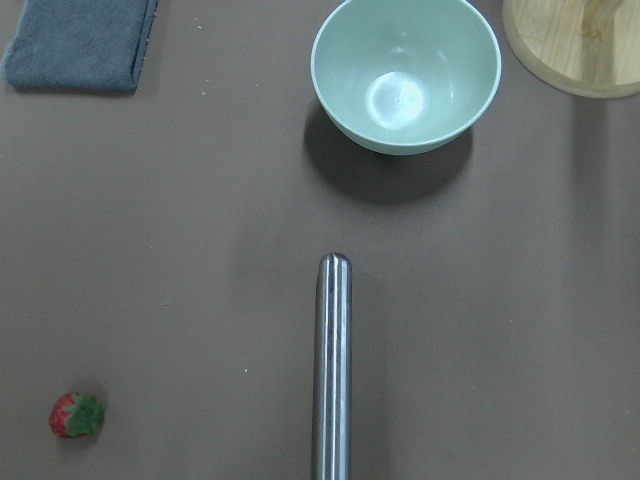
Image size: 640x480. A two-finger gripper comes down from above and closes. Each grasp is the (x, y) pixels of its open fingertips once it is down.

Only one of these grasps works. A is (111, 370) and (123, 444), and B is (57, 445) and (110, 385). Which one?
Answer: B

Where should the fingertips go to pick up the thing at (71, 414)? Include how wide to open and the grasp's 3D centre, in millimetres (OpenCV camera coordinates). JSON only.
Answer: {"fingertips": [[82, 376], [86, 451]], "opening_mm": 52, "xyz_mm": [-170, 125, 330]}

